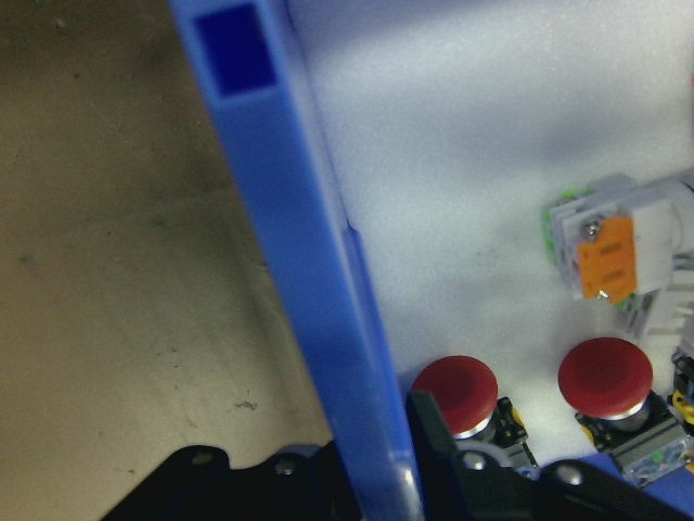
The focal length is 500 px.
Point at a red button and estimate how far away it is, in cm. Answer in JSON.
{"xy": [605, 373], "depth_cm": 23.8}
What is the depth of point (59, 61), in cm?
18.6
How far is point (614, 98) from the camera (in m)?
0.20
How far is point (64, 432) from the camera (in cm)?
26.7
